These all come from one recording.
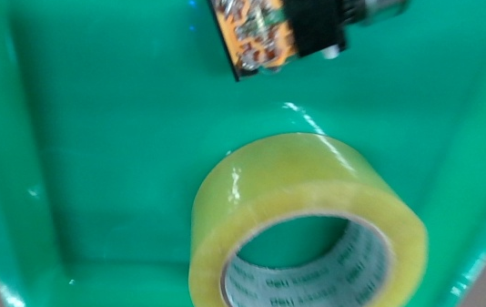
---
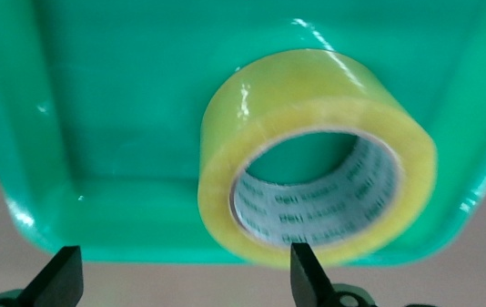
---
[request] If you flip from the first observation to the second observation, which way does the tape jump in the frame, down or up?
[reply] Up.
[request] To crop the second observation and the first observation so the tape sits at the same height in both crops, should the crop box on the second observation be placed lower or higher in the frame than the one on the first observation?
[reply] Higher.
